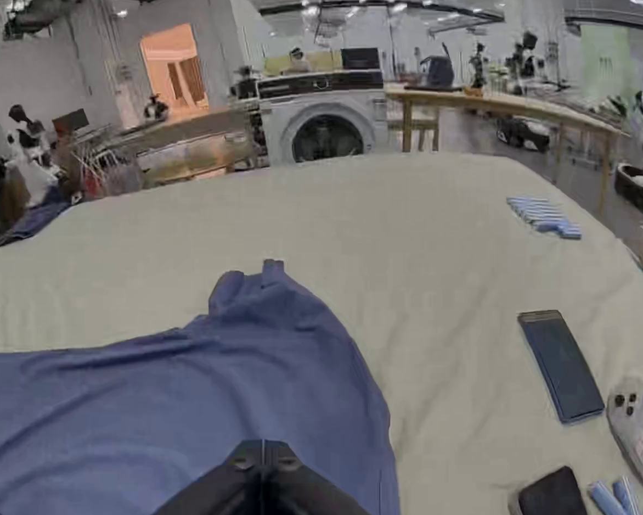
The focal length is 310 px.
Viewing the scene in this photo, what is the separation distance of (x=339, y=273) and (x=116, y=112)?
6407 mm

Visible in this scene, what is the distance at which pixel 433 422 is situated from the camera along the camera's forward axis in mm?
277

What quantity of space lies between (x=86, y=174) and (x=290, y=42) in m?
5.588

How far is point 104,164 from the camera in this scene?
12.268ft

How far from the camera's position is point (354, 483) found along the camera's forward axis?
0.751 feet

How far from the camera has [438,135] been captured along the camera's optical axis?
2449mm

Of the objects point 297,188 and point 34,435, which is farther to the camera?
point 297,188

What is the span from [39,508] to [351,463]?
35.6cm

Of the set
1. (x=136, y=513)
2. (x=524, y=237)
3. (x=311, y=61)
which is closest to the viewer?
(x=136, y=513)

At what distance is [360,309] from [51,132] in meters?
6.121

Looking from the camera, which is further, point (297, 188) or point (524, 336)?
point (297, 188)

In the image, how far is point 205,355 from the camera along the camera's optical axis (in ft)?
1.172

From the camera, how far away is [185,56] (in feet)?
17.099

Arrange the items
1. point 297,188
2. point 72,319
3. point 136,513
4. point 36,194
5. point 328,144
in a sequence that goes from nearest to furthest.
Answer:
point 136,513
point 72,319
point 297,188
point 328,144
point 36,194

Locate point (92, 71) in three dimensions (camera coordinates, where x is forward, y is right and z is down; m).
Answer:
(4.226, -4.036, -3.818)

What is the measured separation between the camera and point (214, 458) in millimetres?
250

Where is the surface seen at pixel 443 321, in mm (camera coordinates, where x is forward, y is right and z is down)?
(391, 163, 78)

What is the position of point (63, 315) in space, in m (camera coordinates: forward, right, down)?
(0.433, -0.474, 0.092)

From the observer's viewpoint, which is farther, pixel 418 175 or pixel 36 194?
pixel 36 194

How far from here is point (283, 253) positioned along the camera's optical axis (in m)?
0.546

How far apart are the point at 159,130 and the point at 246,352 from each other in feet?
4.851

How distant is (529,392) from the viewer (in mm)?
291

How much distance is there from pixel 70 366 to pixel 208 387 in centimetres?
24.0
